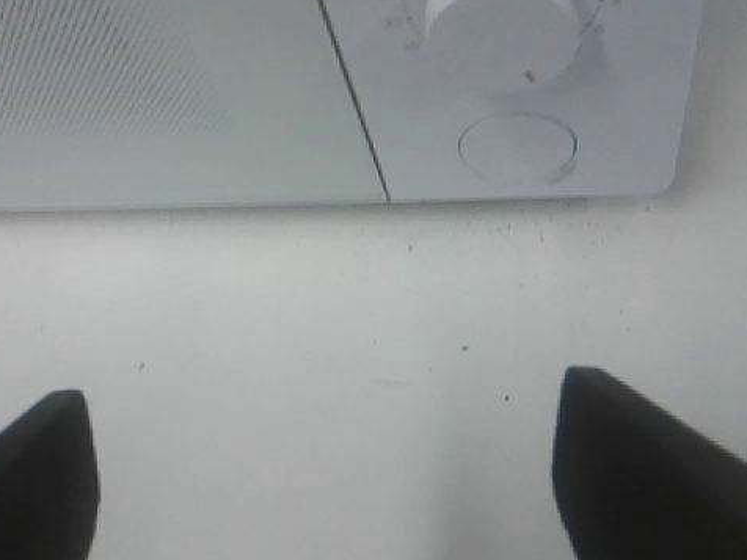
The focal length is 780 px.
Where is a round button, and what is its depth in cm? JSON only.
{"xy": [518, 148], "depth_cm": 24.3}
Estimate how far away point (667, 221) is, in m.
0.27
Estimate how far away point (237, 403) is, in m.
0.26
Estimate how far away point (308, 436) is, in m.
0.24
